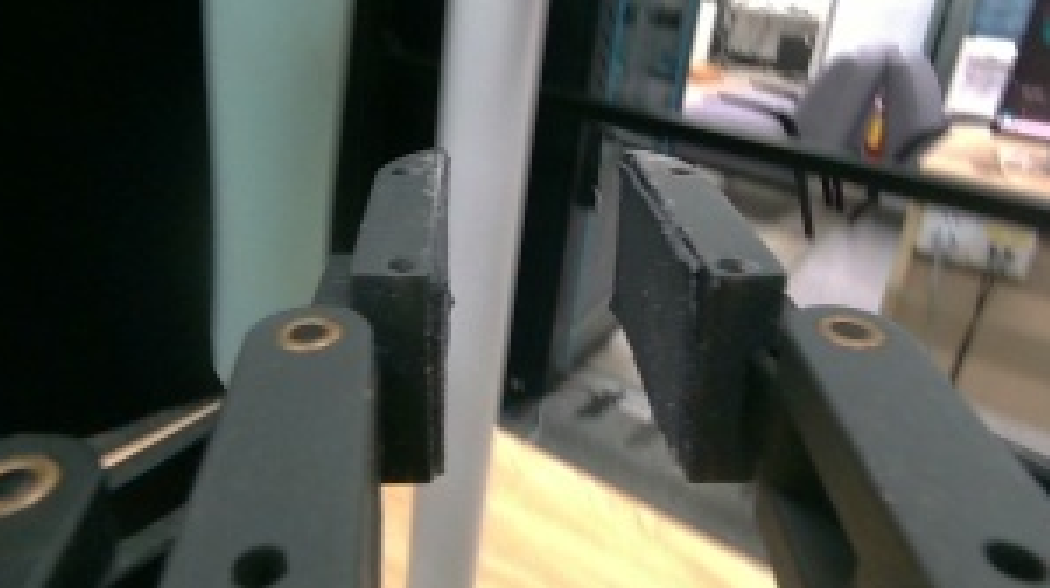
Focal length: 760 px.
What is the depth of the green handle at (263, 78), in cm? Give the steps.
True size: about 2.4 cm
Endpoints: (208, 78), (344, 78)
Size in the image = 344 - 208 = 136 px
Depth = focal length * true size / size in the image = 760 * 2.4 / 136 = 13.4 cm
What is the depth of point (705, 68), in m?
4.54
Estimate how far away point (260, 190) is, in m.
0.14
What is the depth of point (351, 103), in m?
1.46
